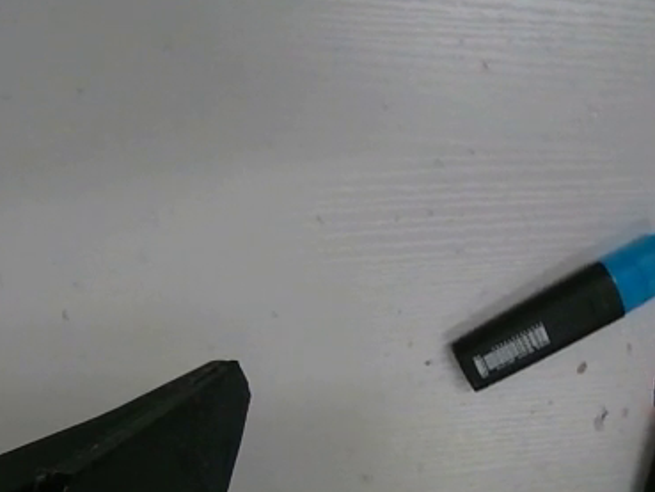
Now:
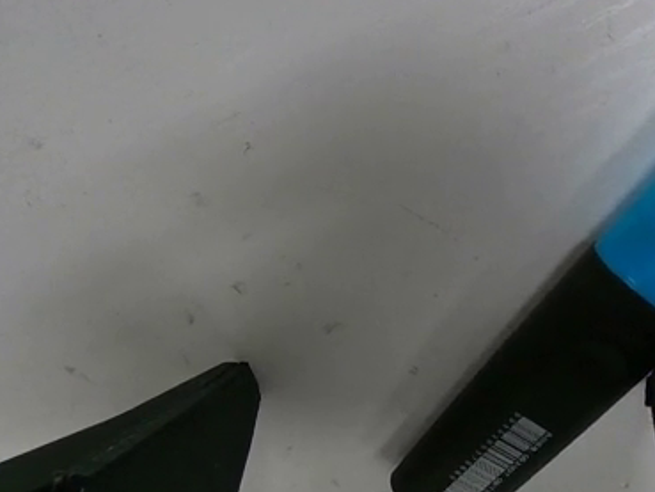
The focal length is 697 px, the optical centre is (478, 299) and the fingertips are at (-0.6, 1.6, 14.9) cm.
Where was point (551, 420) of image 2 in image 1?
[553, 332]
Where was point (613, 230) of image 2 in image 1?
[611, 258]
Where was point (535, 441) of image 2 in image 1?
[541, 342]
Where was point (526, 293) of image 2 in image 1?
[533, 274]
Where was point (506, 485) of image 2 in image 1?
[515, 365]
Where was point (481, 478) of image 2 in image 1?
[506, 355]
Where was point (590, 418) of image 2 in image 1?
[571, 340]
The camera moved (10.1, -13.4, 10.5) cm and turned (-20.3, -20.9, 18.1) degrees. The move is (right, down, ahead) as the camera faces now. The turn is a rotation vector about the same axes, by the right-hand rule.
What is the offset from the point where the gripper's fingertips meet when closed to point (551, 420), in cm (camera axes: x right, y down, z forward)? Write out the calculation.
Same point in image 1: (553, 332)
Lens distortion: small
Without the rotation = (553, 332) rotated by (20.3, 20.9, -18.1) degrees = (809, -8)
Disparity in y = -8 - 420 = -428 px
Pixels from centre = -8 - 299 = -307 px
Depth = (focal length × move down - pixels from centre × move ahead) / disparity = (697 × (-13.4) - (-307) × 10.5) / (-428) = (-9339.8 - (-3223.5)) / (-428) = -6116.3 / (-428) = 14.3 cm
Right of the camera = (x - centre x) × depth / focal length = (551 - 478) × 14.3 / 697 = 1.5 cm
Down from the camera = (y - centre y) × depth / focal length = (420 - 299) × 14.3 / 697 = 2.5 cm
Offset = (right, down, depth) - fingertips = (1.5, 2.5, 14.3) - (-0.6, 1.6, 14.9) = (2.1, 0.9, -0.6) cm
Between the fingers? maybe
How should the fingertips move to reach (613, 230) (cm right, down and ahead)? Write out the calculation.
Same point in image 1: (611, 258)
Lens distortion: small
Without the rotation = (611, 258) rotated by (20.3, 20.9, -18.1) degrees = (867, -135)
Disparity in y = -135 - 230 = -365 px
Pixels from centre = -135 - 299 = -434 px
Depth = (focal length × move down - pixels from centre × move ahead) / disparity = (697 × (-13.4) - (-434) × 10.5) / (-365) = (-9339.8 - (-4557)) / (-365) = -4782.8 / (-365) = 13.1 cm
Right of the camera = (x - centre x) × depth / focal length = (613 - 478) × 13.1 / 697 = 2.5 cm
Down from the camera = (y - centre y) × depth / focal length = (230 - 299) × 13.1 / 697 = -1.3 cm
Offset = (right, down, depth) - fingertips = (2.5, -1.3, 13.1) - (-0.6, 1.6, 14.9) = (3.1, -2.9, -1.8) cm
Between the fingers? no
